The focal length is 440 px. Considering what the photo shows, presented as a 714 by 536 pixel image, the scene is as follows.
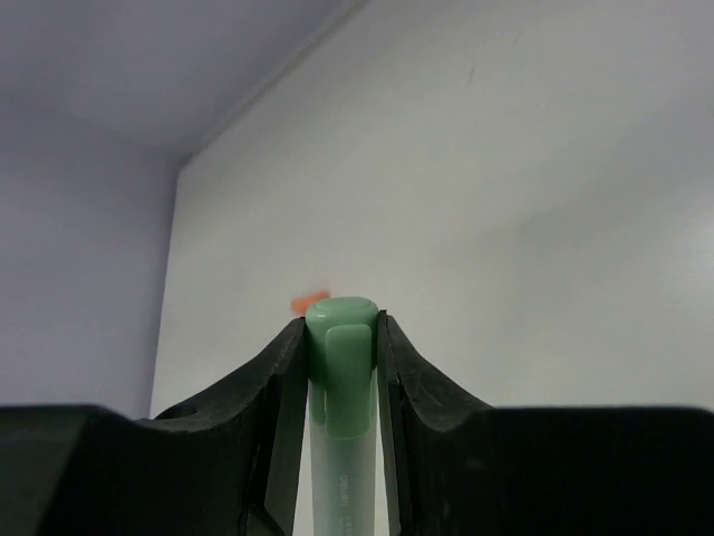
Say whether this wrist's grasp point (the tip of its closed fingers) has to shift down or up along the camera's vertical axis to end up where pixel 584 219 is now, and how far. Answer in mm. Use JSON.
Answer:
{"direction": "up", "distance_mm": 53}

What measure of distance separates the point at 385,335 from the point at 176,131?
836mm

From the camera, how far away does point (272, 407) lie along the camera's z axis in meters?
0.086

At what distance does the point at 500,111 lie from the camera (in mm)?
350

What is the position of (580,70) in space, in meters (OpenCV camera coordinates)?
(0.156, -0.141, 0.308)

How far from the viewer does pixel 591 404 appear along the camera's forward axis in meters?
0.255

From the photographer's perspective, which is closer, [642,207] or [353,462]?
[353,462]

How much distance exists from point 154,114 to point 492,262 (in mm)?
710

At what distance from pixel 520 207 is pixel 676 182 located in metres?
0.095

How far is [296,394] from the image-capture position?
0.111 meters

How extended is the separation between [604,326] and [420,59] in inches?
12.22

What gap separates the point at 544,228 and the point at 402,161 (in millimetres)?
164

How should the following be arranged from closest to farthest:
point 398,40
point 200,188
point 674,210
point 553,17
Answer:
1. point 674,210
2. point 553,17
3. point 398,40
4. point 200,188

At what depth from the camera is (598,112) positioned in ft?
0.957

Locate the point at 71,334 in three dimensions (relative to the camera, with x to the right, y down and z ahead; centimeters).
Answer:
(-45.9, 10.1, 69.8)

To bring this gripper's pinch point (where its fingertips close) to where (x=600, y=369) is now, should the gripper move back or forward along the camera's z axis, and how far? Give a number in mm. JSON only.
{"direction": "forward", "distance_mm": 107}

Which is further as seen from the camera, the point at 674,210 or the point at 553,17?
the point at 553,17

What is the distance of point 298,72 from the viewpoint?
61.9cm

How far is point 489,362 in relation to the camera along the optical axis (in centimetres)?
30.7

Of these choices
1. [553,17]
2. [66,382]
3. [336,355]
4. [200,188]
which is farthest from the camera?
[200,188]

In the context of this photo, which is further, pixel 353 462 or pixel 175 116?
pixel 175 116

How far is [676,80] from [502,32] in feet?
0.502

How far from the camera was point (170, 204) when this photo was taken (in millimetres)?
863

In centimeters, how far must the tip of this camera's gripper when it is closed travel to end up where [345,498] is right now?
6.3

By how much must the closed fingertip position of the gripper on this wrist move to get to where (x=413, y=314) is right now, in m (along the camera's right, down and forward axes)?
(0.050, 0.016, 0.217)

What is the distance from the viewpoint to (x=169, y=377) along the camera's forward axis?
0.688m

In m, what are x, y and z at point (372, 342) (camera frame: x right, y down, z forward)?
(0.004, 0.023, 0.141)
